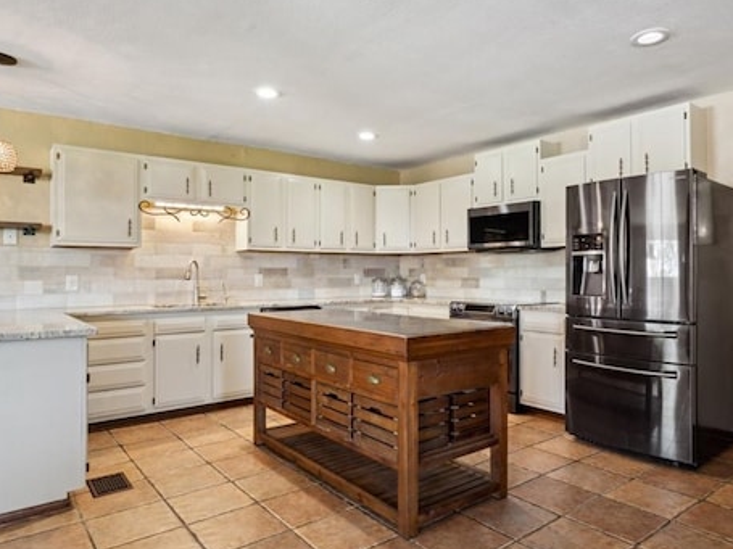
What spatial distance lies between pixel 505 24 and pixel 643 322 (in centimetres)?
191

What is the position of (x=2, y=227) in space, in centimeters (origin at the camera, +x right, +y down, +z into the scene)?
(-270, -35, 410)

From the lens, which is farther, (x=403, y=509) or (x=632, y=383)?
(x=632, y=383)

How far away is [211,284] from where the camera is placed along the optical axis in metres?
5.07

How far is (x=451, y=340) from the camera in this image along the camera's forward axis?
95.5 inches

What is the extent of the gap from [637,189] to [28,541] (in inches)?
144

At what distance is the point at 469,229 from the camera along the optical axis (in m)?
4.99

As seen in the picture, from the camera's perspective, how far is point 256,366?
3.59 meters

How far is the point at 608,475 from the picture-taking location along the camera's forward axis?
2.95 meters

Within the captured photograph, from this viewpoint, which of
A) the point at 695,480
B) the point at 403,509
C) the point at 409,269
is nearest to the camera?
the point at 403,509

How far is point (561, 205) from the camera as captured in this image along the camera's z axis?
4.25 metres

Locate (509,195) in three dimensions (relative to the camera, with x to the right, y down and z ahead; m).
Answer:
(1.30, -0.71, 4.68)

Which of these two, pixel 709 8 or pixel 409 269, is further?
pixel 409 269

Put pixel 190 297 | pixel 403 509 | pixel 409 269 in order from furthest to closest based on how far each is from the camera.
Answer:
pixel 409 269, pixel 190 297, pixel 403 509

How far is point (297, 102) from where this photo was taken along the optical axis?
12.9ft

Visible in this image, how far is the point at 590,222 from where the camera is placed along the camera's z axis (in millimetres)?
3421

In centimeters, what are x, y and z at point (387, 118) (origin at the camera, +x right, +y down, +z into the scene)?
(18, -127, 429)

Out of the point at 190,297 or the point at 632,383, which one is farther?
the point at 190,297

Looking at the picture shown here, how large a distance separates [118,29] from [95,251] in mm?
2223

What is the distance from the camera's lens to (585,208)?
11.3 ft

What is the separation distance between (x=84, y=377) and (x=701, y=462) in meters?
3.48

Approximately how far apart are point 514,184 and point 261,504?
3.34 meters

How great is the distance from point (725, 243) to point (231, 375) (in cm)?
387
